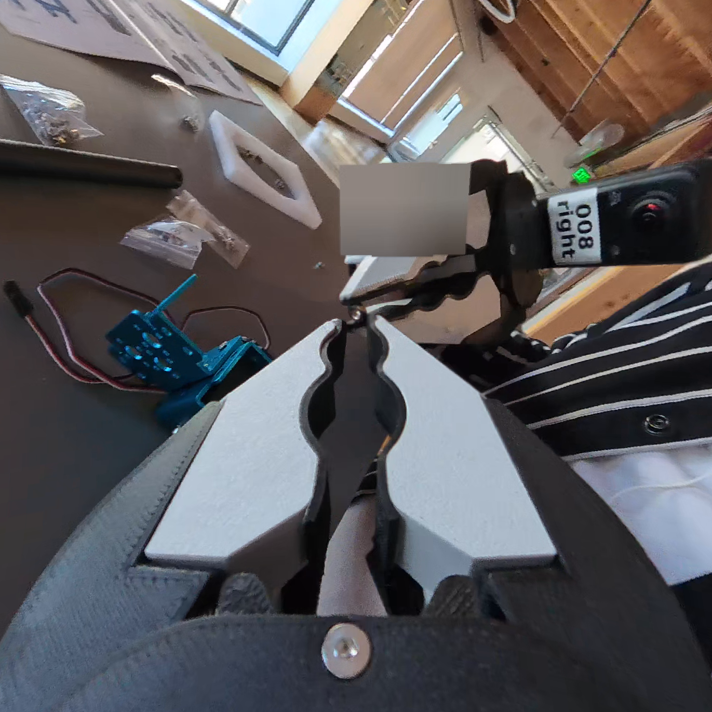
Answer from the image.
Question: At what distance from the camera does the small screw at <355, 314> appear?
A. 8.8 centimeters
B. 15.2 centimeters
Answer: B. 15.2 centimeters

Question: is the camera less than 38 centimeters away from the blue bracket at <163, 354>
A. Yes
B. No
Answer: A. Yes

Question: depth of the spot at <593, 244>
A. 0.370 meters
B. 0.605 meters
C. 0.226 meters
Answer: C. 0.226 meters

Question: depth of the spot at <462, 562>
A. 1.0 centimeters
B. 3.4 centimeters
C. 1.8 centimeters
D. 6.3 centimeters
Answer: D. 6.3 centimeters

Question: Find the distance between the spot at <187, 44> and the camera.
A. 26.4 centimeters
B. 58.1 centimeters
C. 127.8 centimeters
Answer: B. 58.1 centimeters

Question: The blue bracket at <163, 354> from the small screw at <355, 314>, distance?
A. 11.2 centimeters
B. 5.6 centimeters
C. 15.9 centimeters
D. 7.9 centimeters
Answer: D. 7.9 centimeters

